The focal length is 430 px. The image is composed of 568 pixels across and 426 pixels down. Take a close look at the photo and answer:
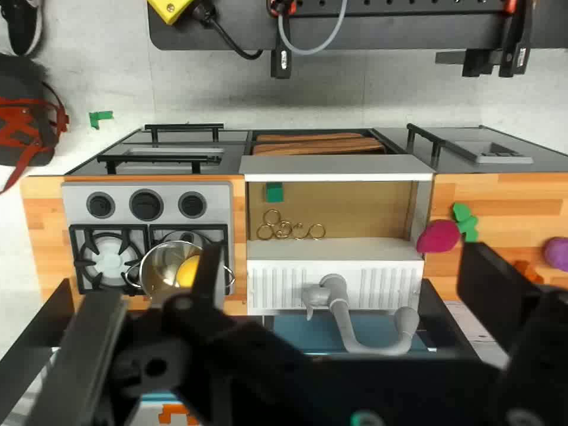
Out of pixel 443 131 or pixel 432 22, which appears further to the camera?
pixel 443 131

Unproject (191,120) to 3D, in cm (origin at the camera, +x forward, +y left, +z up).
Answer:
(128.9, 27.6, 27.7)

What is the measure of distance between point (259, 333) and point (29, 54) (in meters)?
1.409

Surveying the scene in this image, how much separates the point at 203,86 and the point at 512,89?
88.4 centimetres

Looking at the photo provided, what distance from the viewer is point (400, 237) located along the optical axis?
91.0cm

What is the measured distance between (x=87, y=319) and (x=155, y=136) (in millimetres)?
1070

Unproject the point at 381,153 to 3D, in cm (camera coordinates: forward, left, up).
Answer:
(99.7, -22.2, 13.5)

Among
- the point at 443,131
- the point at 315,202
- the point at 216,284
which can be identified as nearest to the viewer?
the point at 216,284

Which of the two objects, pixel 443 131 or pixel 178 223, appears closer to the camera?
pixel 178 223

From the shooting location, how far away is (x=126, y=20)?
3.898ft

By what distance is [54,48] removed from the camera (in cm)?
120.8

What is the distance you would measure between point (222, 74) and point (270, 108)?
0.547 ft

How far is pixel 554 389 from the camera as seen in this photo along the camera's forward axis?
80 mm

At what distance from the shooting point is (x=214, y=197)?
754 millimetres

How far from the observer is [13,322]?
152.2 cm

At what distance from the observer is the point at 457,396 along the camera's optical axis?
0.285 ft

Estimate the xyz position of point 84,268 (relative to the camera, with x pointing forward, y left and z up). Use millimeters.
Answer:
(783, 367, -103)

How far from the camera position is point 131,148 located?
0.953 meters

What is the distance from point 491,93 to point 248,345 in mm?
1376

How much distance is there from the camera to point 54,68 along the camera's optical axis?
1.226m

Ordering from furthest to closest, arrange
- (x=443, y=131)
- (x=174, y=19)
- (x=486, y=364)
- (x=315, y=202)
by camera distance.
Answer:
(x=443, y=131), (x=315, y=202), (x=174, y=19), (x=486, y=364)

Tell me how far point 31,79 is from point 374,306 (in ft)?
3.365

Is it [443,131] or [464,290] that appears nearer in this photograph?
[464,290]
